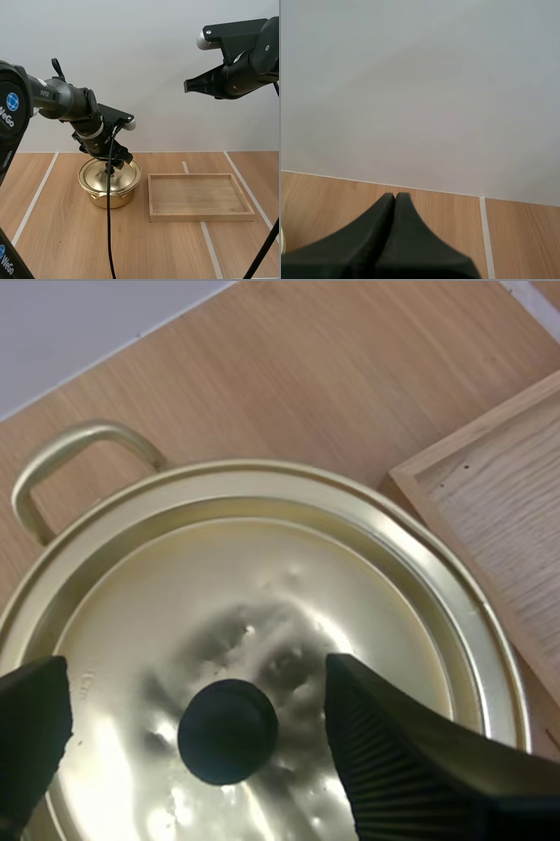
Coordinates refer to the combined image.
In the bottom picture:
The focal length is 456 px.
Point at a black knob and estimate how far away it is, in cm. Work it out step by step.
Pixel: (226, 731)
Edges: (189, 770), (264, 695)
Size in pixels = √((264 - 189)² + (770 - 695)²) = 106 px
Actual size ≈ 2.8 cm
Depth = focal length × actual size / size in pixels = 456 × 2.8 / 106 = 12.0 cm
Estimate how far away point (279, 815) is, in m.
0.132
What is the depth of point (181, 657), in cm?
14.6
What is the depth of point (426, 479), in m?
0.216
